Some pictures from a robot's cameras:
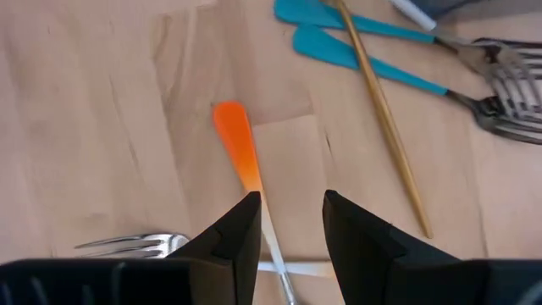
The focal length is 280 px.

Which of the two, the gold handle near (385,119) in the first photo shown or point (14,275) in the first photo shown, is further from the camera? The gold handle near (385,119) in the first photo shown is further away.
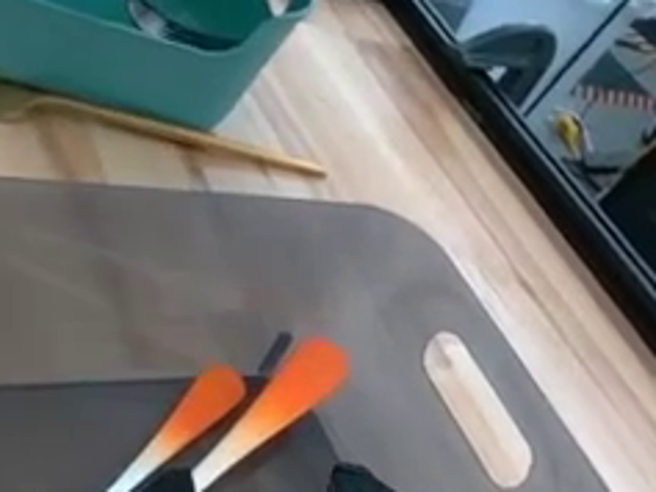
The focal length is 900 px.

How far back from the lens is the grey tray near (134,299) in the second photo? That's 12.2 in.
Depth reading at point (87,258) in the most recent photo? 10.8 in.
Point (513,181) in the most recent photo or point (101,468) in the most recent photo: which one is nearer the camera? Point (101,468) in the most recent photo sits closer.
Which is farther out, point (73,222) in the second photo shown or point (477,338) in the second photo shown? Point (477,338) in the second photo shown is farther.
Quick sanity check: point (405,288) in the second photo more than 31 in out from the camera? Nope
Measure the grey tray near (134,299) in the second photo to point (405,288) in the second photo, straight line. Around 3.7 in.
